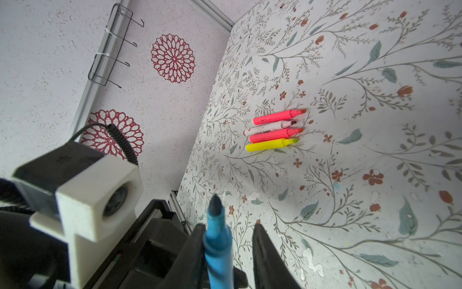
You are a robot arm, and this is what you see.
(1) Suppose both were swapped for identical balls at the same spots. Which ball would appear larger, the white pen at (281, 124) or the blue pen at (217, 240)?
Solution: the blue pen
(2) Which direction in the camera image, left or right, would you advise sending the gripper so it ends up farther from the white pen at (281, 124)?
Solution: left
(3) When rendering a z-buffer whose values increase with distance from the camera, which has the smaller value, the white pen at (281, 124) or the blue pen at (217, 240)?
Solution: the blue pen
